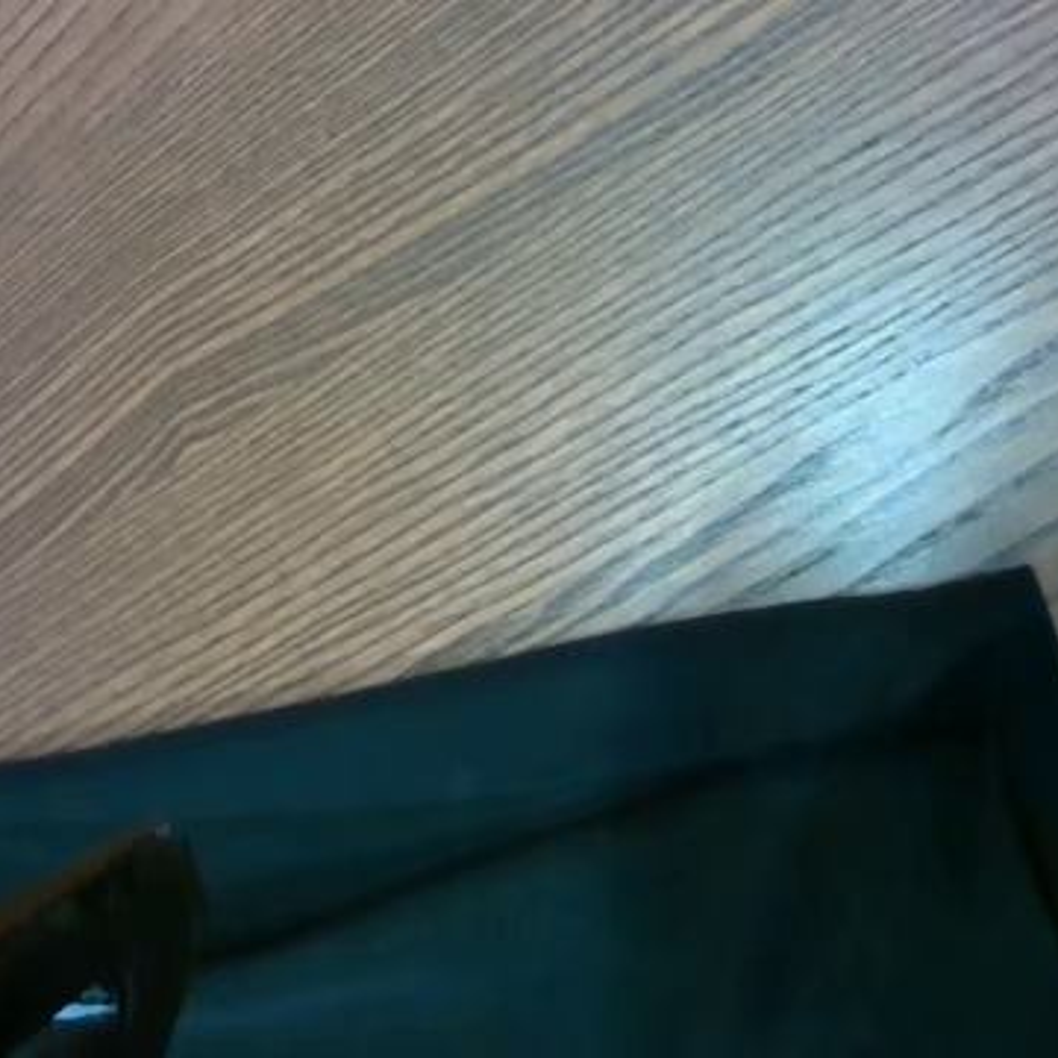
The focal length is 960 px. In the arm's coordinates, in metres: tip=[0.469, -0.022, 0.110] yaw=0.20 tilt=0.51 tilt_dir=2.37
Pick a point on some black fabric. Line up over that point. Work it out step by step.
Black fabric: pixel (712, 836)
Going straight down, the gripper lands at: (805, 681)
Offset right in the picture ≈ -0.020 m
Offset up in the picture ≈ -0.037 m
Picture right, in the arm's axes = (cos(yaw), sin(yaw)) = (cos(0.20), sin(0.20)) = (0.980, 0.199)
Picture up, in the arm's axes = (-sin(yaw), cos(yaw)) = (-0.199, 0.980)
Move = offset right * picture right + offset up * picture up = -0.020 * (0.980, 0.199) + (-0.037) * (-0.199, 0.980) = (-0.012, -0.040) m
New position = tip + move = (0.469, -0.022) + (-0.012, -0.040) = (0.457, -0.062) m
Distance to move = sqrt((-0.012)^2 + (-0.040)^2) = 0.042 m
Lined up before the move (within 0.02 m)? 0.042 >= 0.02, so no
